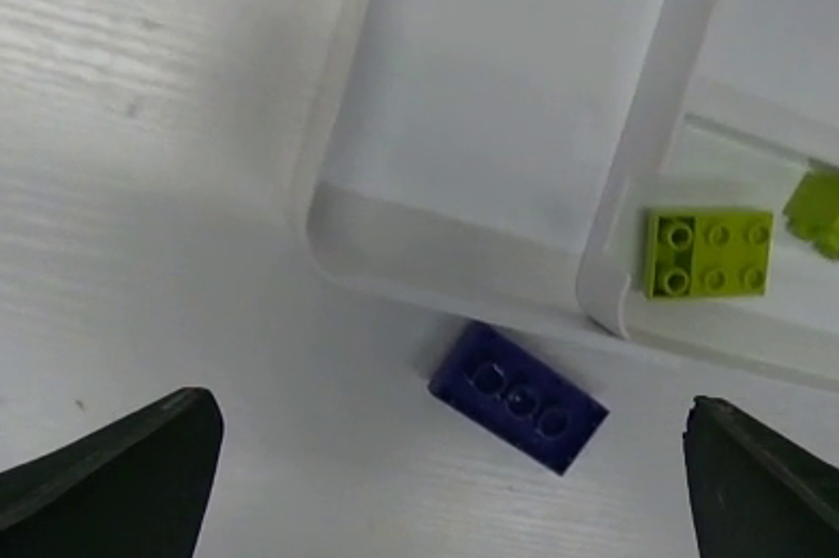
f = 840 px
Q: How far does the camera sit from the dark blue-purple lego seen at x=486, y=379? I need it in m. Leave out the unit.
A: 0.304
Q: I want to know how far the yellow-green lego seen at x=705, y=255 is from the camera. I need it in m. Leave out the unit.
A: 0.299
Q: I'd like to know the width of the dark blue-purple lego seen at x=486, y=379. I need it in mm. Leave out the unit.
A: 31
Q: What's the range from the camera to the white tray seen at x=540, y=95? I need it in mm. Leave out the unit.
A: 290
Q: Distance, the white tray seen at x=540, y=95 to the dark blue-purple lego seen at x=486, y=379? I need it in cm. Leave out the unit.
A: 10.2
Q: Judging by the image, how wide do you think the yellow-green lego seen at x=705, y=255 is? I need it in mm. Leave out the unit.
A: 31
